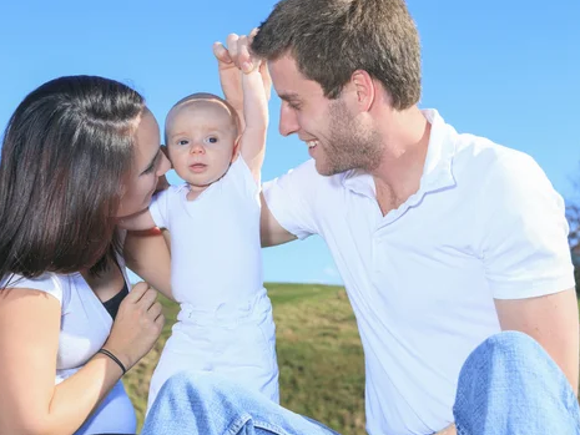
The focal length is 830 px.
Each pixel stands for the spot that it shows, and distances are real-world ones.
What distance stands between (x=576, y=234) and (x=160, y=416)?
76.8ft

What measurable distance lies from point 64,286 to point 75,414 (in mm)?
486

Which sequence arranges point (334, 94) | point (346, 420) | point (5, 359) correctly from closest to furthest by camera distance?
point (5, 359) → point (334, 94) → point (346, 420)

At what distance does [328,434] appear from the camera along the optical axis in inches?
117

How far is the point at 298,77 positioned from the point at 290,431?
59.7 inches

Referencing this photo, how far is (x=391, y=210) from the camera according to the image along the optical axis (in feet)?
11.2

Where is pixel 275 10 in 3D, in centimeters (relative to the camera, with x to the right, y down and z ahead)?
(-7, -92, 370)

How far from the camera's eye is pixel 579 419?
2.31 metres

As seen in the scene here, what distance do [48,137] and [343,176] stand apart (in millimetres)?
1247

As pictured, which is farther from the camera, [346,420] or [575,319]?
[346,420]

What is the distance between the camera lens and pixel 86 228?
3.08 m

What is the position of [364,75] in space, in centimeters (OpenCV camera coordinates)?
(32, -60, 352)

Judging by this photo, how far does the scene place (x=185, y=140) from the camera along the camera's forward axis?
3.64 meters

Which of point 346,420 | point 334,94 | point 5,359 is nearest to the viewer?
point 5,359

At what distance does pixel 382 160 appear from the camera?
11.3ft

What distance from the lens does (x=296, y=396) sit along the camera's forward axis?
1270 centimetres

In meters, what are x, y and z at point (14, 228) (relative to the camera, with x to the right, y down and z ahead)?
(-1.01, 0.04, 3.02)

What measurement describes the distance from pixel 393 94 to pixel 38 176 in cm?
149

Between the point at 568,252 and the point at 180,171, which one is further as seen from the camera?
the point at 180,171

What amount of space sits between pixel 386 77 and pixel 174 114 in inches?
37.2

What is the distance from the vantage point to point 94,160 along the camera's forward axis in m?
3.10

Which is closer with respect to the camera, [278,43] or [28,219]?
[28,219]

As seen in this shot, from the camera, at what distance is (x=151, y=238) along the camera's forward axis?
398 centimetres
